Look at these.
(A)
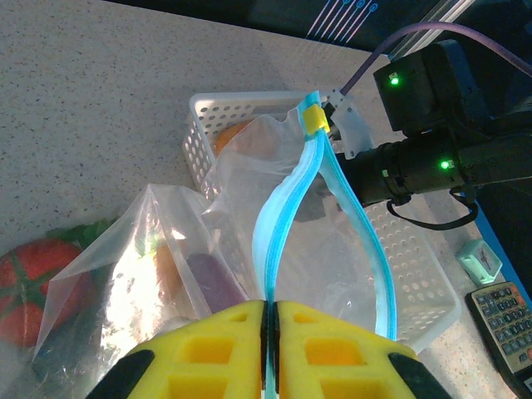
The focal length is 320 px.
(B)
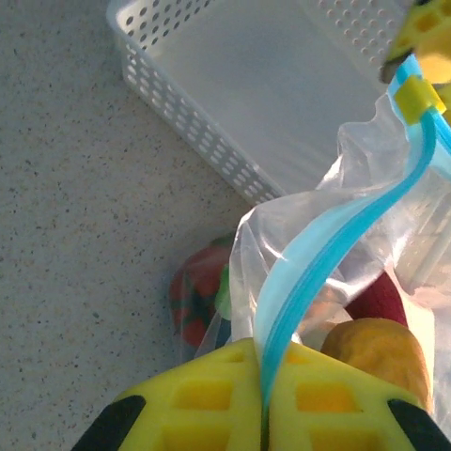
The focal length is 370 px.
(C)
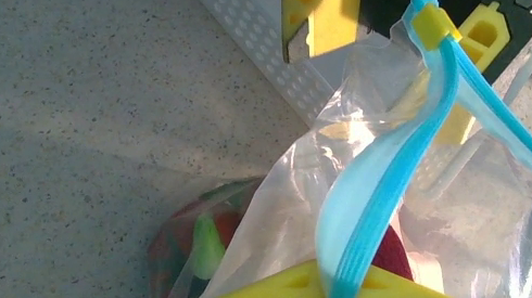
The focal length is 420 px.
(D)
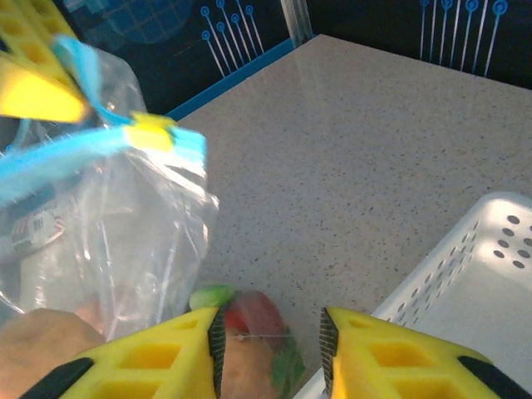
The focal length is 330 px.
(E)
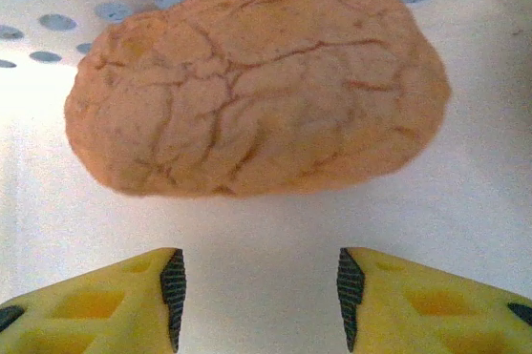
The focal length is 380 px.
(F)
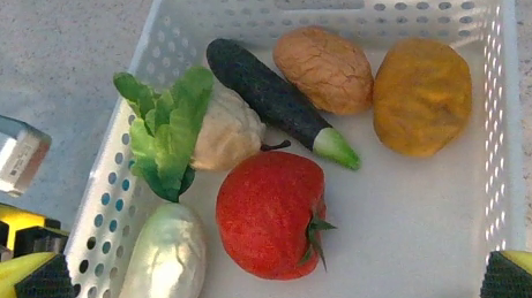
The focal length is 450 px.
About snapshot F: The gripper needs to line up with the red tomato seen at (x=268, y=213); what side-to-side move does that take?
Left: 0.1 in.

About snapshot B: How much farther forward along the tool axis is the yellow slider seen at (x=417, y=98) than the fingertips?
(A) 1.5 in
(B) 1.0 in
A

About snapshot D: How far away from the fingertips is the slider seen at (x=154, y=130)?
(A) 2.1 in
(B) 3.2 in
B

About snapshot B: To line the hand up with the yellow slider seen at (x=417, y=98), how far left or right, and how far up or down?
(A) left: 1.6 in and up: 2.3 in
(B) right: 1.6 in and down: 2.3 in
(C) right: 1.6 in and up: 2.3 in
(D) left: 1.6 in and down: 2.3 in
C

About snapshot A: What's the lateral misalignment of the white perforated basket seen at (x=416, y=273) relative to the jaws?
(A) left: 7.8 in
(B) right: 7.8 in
B

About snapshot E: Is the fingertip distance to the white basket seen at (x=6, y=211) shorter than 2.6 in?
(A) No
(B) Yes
A

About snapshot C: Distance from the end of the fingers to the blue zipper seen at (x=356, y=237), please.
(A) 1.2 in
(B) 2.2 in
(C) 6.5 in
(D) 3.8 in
A

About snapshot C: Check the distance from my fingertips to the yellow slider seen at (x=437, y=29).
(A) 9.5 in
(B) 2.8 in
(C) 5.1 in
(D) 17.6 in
B

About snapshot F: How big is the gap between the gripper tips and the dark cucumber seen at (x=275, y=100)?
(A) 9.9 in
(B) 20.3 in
A

